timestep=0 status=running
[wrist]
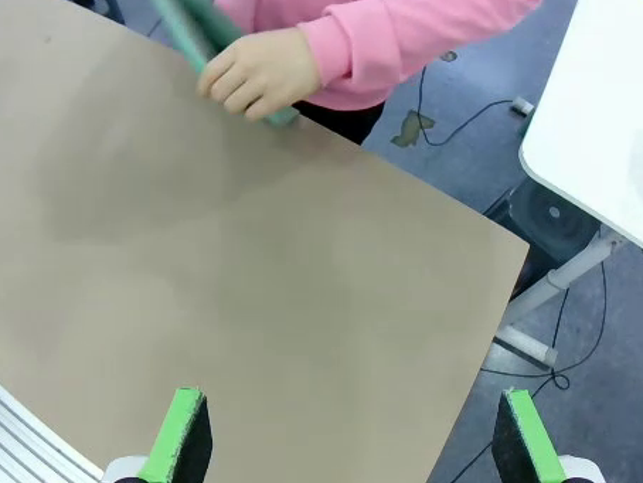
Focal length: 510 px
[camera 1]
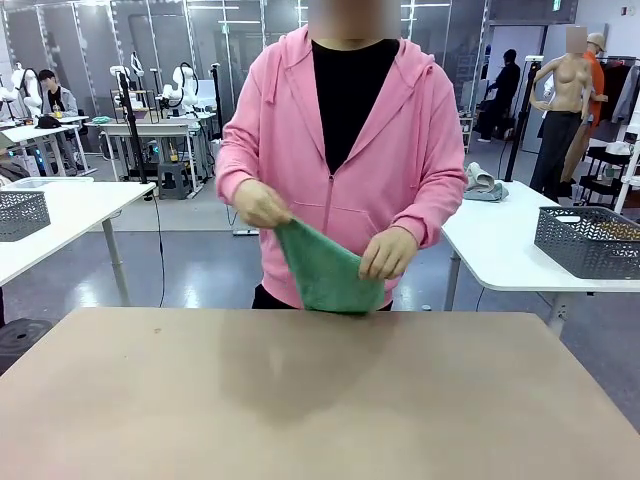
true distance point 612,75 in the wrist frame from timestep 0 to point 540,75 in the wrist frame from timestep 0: 51.9 inches
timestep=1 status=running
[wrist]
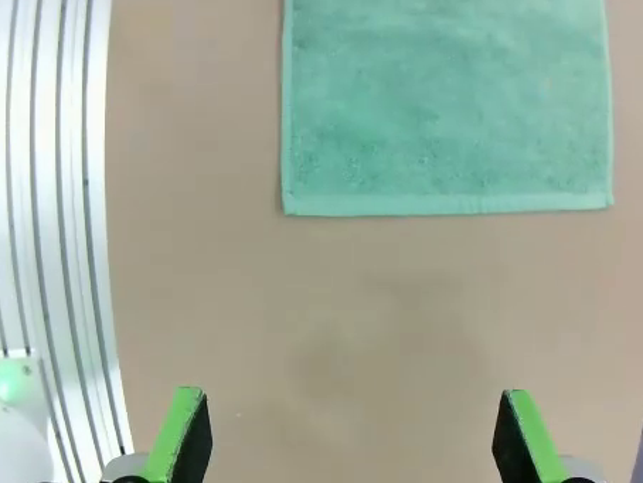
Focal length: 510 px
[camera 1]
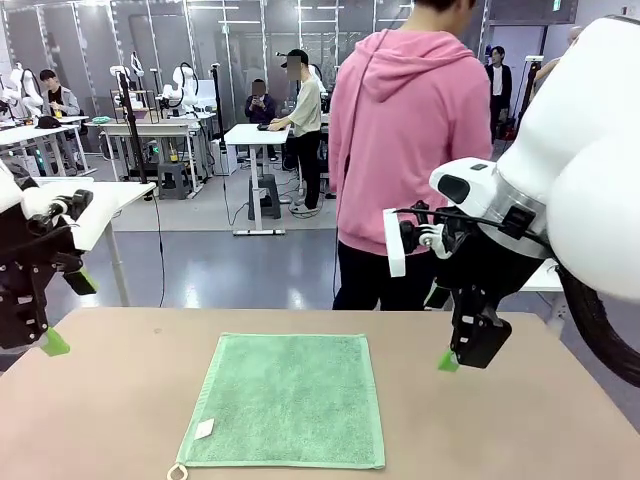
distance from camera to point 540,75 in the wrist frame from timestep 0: 85.5 inches
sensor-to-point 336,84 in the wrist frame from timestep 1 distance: 15.9 inches
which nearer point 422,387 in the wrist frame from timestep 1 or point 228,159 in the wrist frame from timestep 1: Point 228,159 in the wrist frame from timestep 1
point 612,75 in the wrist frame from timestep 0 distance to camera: 38.4 inches
